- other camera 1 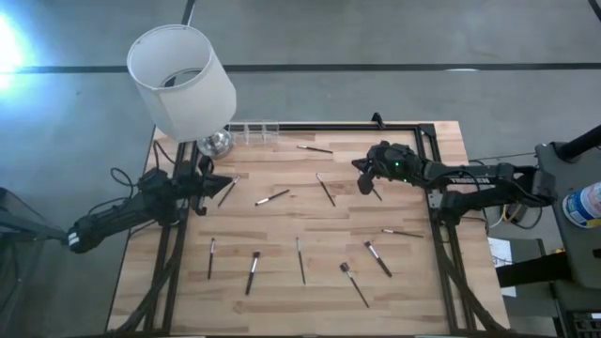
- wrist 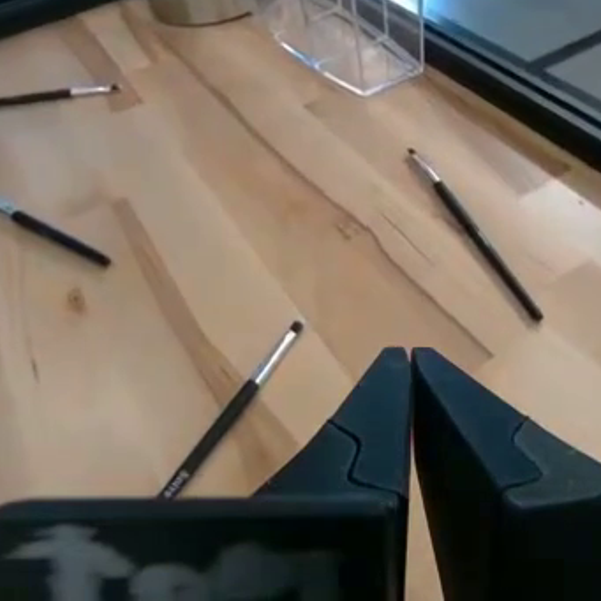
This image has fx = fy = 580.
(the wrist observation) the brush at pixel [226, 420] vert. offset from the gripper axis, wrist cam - 8 cm down
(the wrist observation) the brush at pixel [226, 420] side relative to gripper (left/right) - left
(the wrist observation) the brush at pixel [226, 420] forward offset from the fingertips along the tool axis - 11 cm
